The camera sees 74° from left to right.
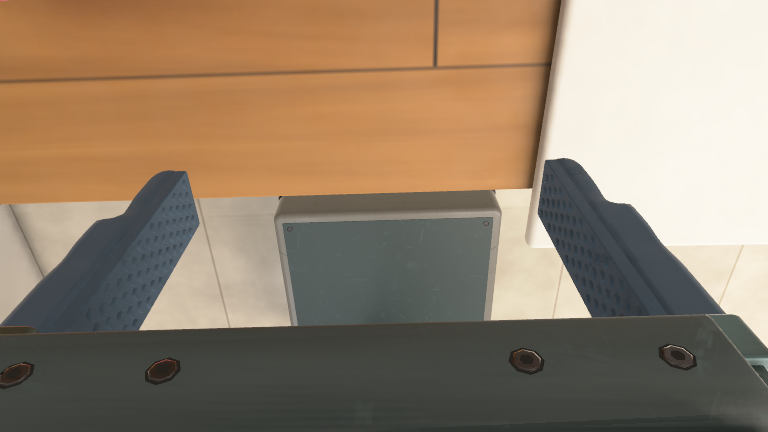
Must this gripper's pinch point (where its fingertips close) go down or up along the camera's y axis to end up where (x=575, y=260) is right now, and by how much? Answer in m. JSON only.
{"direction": "down", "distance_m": 0.019}

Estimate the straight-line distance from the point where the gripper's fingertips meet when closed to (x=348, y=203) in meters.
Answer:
0.814

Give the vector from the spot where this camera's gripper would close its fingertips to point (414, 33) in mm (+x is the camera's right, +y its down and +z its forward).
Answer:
(24, -104, 147)

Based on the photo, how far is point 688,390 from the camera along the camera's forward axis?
2.57 inches

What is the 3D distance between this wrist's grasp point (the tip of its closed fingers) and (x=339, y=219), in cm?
79.2

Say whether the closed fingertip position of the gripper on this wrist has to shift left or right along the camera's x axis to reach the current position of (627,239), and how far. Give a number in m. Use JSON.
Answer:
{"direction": "right", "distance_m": 0.061}

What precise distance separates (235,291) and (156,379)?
1.350m

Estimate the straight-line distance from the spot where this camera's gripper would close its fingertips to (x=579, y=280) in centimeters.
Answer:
6.9

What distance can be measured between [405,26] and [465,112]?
68 mm

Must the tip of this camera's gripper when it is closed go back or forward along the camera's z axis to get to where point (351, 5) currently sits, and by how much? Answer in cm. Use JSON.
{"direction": "forward", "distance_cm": 13.8}

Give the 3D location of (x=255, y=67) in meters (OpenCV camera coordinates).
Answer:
(-0.081, -0.093, 0.320)

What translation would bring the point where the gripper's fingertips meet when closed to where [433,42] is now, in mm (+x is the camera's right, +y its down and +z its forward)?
(36, -99, 149)

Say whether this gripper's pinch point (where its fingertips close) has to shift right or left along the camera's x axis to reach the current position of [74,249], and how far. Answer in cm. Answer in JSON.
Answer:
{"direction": "left", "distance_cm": 6.8}

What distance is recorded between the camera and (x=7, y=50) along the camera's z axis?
313 millimetres

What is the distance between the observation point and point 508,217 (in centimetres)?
124.6

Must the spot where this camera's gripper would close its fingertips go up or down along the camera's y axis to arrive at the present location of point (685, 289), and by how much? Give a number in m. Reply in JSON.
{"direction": "down", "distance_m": 0.022}

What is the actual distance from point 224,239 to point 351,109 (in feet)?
3.338

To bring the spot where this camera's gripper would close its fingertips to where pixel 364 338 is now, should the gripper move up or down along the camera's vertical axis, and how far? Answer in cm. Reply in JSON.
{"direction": "down", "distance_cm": 2.6}

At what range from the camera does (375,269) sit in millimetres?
1011

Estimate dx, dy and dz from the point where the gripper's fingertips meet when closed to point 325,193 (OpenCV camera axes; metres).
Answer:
(-0.037, -0.009, 0.203)
